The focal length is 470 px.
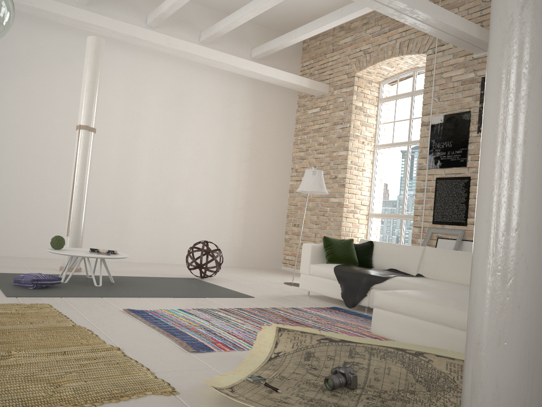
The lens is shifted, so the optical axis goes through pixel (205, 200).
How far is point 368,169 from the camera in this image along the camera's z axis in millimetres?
8706

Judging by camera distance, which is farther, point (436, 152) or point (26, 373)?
point (436, 152)

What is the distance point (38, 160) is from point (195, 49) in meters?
3.05

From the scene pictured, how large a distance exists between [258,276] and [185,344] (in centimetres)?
476

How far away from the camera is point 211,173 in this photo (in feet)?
29.1

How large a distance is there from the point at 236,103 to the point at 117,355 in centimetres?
706

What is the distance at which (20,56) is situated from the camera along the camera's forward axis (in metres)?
7.20

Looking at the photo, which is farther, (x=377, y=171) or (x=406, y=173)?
(x=377, y=171)

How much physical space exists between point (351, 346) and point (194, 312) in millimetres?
1703

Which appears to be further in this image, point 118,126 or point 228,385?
point 118,126

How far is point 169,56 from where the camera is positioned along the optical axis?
8.41m

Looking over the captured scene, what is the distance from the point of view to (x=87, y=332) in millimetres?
3182

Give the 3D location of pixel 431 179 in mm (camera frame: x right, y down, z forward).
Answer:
(3321, -312, 6961)

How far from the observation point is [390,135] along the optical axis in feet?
28.0

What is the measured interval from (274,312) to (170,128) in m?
4.68

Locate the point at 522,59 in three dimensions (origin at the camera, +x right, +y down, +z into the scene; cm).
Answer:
(95, -43, 142)

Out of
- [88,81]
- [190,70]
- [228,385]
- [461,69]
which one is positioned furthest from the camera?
[190,70]

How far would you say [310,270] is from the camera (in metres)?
5.92

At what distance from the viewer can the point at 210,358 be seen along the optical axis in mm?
2881

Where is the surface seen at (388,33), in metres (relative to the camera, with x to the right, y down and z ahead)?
(3.07, -2.82, 7.95)

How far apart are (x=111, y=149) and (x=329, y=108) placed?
417cm

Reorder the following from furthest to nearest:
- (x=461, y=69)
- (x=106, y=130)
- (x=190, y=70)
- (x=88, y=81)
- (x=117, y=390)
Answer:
1. (x=190, y=70)
2. (x=106, y=130)
3. (x=461, y=69)
4. (x=88, y=81)
5. (x=117, y=390)

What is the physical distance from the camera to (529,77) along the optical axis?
4.61 ft
